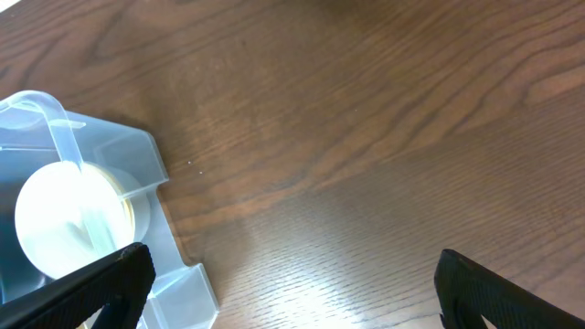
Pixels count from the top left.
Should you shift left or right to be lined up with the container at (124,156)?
Hmm, left.
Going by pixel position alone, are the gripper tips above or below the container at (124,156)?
In the frame, the gripper tips are below the container at (124,156).
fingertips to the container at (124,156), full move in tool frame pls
It's 7.1in to the left, 2.2in down and 8.7in forward.
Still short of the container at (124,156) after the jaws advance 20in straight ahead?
No
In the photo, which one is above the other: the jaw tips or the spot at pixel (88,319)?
The jaw tips appear above the spot at pixel (88,319) in the photo.
